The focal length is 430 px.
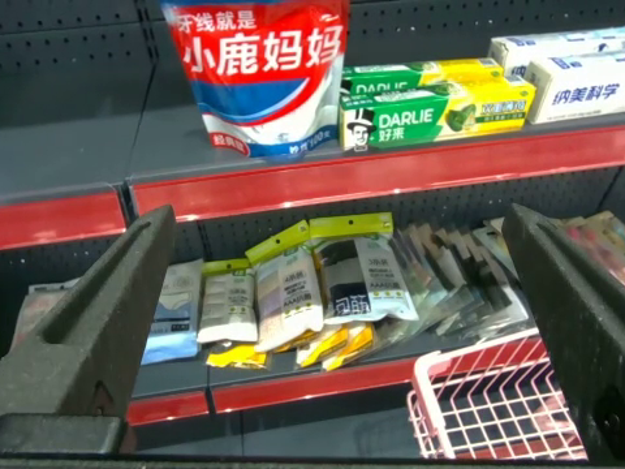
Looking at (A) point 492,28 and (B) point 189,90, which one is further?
(A) point 492,28

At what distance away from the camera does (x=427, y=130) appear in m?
0.416

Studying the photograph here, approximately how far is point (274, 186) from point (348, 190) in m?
0.072

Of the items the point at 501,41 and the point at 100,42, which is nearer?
the point at 501,41

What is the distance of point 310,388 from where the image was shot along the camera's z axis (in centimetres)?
71.9

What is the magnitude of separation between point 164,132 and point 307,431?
80.8 cm

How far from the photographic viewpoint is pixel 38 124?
481 mm

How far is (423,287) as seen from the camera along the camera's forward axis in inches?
30.93

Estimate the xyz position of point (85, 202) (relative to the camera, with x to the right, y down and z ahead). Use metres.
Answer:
(-0.207, -0.029, 0.385)

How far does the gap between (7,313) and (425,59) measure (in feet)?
2.760

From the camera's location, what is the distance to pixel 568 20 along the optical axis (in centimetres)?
67.3

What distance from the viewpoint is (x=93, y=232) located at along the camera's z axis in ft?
1.295

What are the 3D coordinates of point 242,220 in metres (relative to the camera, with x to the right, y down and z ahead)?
(-0.136, -0.026, 0.826)

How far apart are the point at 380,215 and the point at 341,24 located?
1.684 ft

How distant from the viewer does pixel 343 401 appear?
1012mm

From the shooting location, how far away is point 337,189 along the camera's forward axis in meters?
0.416

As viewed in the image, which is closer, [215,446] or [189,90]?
[189,90]
